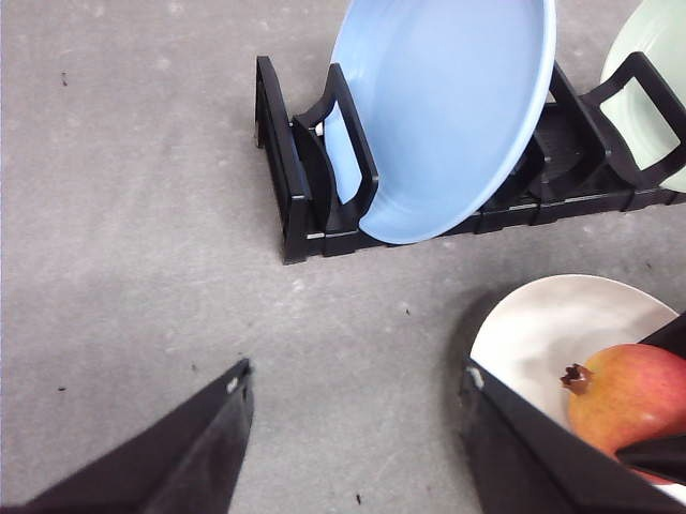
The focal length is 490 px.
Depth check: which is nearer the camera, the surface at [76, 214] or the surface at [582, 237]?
the surface at [76, 214]
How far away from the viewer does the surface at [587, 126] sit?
36.2 cm
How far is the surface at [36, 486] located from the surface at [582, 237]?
41.6 cm
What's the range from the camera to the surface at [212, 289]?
33.0 cm
